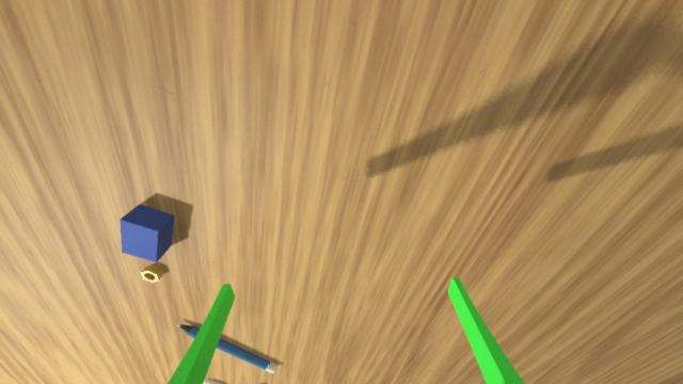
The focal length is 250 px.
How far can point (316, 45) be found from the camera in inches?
4.80

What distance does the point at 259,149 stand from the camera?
152mm

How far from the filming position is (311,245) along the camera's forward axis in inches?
7.53

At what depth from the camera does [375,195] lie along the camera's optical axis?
16.6 cm

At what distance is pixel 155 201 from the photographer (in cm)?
17.4

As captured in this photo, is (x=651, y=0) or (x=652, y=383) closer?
(x=651, y=0)

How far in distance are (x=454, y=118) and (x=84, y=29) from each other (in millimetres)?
192

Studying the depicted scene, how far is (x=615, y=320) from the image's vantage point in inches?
8.89

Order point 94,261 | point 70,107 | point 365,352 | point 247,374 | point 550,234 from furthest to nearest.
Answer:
1. point 247,374
2. point 365,352
3. point 94,261
4. point 550,234
5. point 70,107

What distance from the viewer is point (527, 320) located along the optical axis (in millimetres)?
230

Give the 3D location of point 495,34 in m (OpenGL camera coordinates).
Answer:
(0.072, 0.074, -0.117)

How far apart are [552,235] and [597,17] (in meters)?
0.132

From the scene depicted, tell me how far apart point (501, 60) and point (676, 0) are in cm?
7.1

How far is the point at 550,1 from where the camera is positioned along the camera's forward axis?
11.0 centimetres

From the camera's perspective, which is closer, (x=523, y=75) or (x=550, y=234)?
(x=523, y=75)

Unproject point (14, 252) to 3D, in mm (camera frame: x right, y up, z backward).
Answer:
(-271, -50, -206)

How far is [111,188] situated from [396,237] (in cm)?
20.1
